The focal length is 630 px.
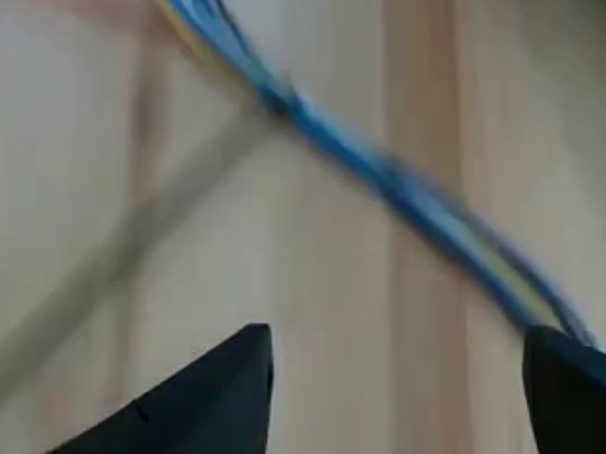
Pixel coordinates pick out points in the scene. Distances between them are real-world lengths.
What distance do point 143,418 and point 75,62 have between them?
0.171m

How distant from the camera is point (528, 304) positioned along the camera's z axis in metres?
0.219

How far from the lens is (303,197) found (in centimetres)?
21.4

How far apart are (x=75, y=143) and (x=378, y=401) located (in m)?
0.127

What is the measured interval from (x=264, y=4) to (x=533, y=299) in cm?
14.5

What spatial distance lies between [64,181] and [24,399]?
6.6 centimetres

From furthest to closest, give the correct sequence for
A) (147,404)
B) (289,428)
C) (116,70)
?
(116,70)
(289,428)
(147,404)

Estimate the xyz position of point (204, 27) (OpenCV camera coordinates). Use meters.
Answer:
(-0.034, -0.070, 0.224)

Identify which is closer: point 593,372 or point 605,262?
point 593,372

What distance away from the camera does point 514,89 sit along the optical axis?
244mm

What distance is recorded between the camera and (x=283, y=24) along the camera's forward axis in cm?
23.1

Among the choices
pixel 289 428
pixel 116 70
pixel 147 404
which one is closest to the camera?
pixel 147 404

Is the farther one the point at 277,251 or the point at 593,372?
the point at 277,251

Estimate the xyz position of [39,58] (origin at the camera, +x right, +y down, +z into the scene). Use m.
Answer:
(-0.085, -0.054, 0.210)

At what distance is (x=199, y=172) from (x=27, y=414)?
0.088 metres

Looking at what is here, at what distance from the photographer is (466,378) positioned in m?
0.206

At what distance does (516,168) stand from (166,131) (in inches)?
5.06

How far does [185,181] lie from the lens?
207mm

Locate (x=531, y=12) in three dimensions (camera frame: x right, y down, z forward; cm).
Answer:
(9.6, -8.9, 25.6)

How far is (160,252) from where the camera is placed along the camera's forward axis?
19.9 cm

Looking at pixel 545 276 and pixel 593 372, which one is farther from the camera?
pixel 545 276

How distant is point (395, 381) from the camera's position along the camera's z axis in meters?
0.202

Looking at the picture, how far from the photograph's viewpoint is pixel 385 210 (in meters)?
0.218
